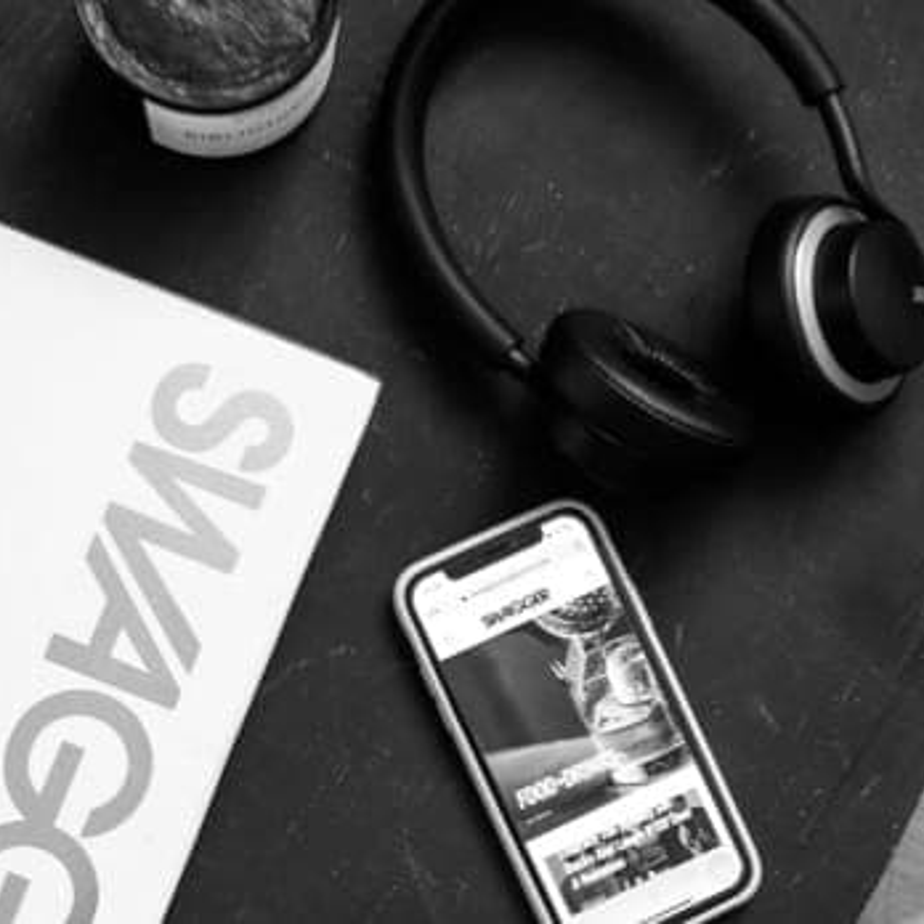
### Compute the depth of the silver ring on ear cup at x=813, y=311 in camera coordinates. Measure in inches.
About 36.2 in

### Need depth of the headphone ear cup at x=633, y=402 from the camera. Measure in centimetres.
About 87.9 cm

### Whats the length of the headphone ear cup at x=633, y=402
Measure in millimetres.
About 75 mm

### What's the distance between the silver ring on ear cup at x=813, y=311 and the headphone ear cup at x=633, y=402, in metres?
About 0.082 m

